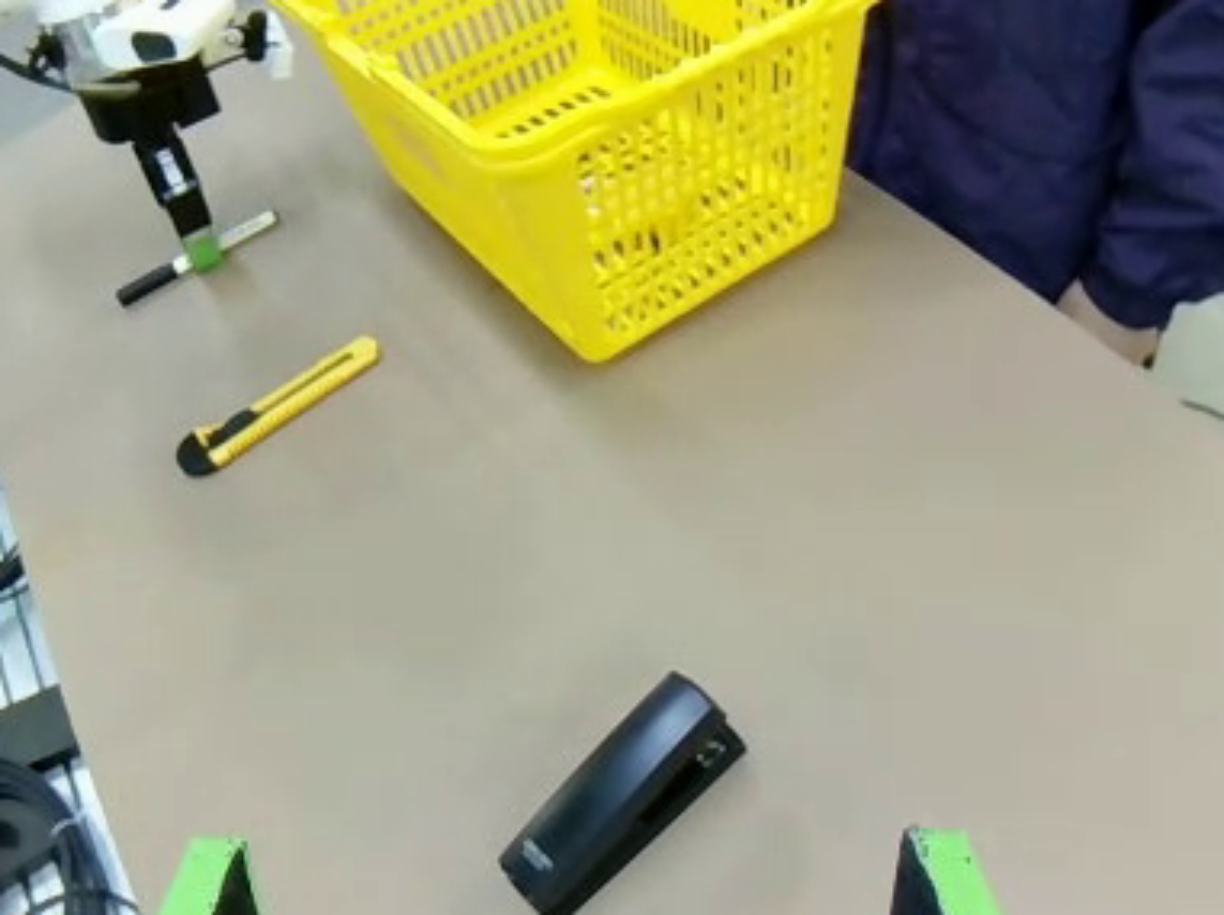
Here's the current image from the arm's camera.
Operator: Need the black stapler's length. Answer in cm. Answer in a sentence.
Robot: A ruler laid along the black stapler would read about 11.3 cm.
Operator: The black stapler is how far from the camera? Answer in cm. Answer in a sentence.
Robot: From where the picture was taken, the black stapler is about 47.4 cm away.
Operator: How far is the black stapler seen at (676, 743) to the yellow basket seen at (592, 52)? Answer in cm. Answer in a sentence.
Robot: The straight-line distance between the black stapler seen at (676, 743) and the yellow basket seen at (592, 52) is 58.6 cm.
